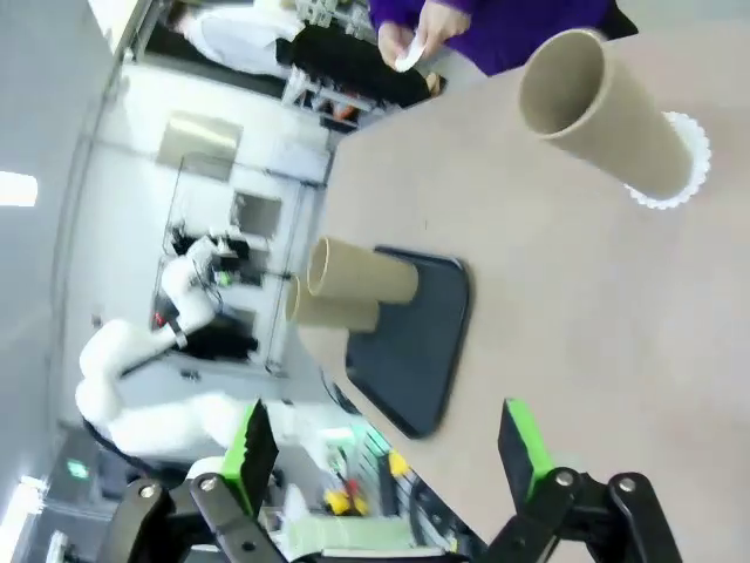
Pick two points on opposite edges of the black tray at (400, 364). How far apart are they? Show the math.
Physical size ≈ 26.0 cm
Opposite edges: (386, 414), (427, 255)
Size in pixels = √((427 − 386)² + (414 − 255)²) = 164 px
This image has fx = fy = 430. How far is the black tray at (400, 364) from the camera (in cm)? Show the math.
Depth = focal length × physical size / size in pixels = 430 × 26.0 / 164 = 68.2 cm
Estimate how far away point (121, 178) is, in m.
3.535
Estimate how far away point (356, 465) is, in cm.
104.3
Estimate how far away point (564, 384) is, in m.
0.389
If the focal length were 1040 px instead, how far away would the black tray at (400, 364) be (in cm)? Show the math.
Depth = focal length × physical size / size in pixels = 1040 × 26.0 / 164 = 164.9 cm
